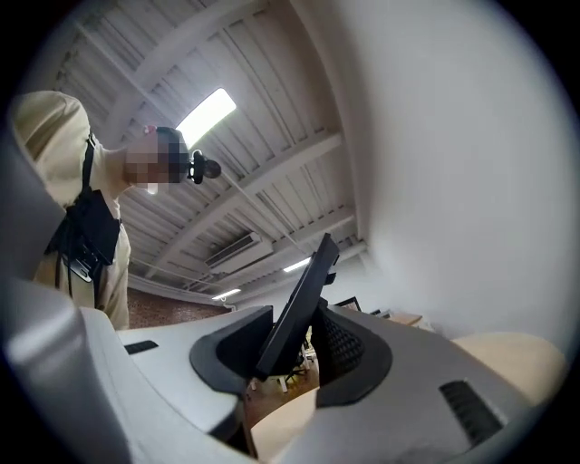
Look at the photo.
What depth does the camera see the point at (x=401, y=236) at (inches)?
It's about 60.2 inches away.

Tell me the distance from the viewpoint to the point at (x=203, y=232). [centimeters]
About 254.5 centimeters.

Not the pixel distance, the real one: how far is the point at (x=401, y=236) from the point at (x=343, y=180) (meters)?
Just about 1.485 meters.

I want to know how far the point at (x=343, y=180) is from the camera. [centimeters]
248.0 centimeters from the camera.

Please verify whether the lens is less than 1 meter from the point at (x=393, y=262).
No.

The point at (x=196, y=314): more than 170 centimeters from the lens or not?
Yes.

